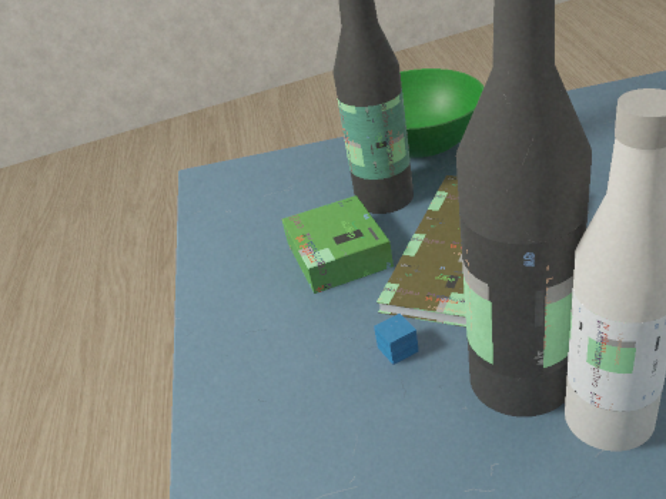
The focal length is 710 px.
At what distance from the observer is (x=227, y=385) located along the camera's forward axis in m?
0.55

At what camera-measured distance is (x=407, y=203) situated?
2.313 ft

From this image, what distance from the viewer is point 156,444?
1.76 m

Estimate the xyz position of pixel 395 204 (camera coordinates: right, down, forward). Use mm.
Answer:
(63, -44, 697)

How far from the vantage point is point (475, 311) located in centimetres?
44.2

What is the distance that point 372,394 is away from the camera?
0.52m

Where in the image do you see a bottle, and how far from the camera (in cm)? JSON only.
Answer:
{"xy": [370, 94], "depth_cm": 62.7}

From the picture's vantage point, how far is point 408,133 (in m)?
0.72

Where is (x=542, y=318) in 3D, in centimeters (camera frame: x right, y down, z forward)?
(12.8, 4.2, 41.9)

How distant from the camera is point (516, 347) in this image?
1.429 ft

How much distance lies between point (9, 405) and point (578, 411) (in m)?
1.85

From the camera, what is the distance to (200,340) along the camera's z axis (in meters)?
0.60

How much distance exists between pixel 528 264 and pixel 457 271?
0.653 feet
